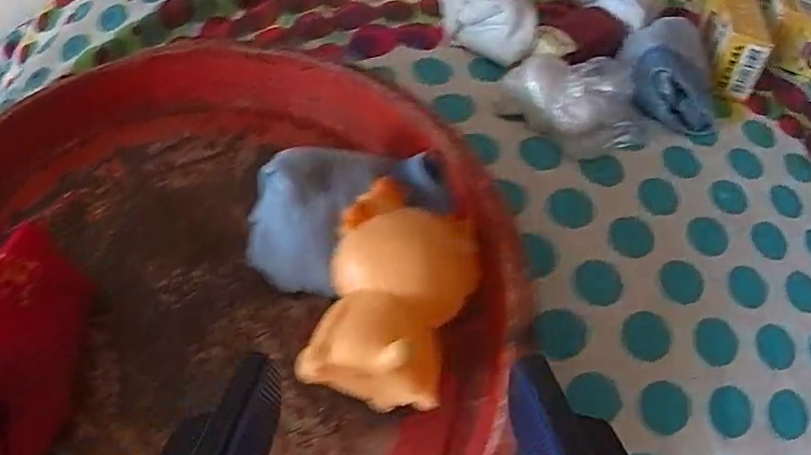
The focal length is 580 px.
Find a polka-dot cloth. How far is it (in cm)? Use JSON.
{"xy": [773, 298], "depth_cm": 23.4}
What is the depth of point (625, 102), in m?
0.265
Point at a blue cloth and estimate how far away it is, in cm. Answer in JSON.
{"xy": [669, 65], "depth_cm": 27.2}
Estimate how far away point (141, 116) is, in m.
0.312
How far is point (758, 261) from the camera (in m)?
0.247
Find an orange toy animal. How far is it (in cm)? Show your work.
Position in the image: (403, 268)
Opposite edges: (361, 399), (424, 210)
Span in the image = √((424 - 361)² + (399 - 210)²) = 199 px
Actual span ≈ 7.0 cm
Distance from the camera = focal length · actual span / span in the image = 580 · 7.0 / 199 = 20.4 cm
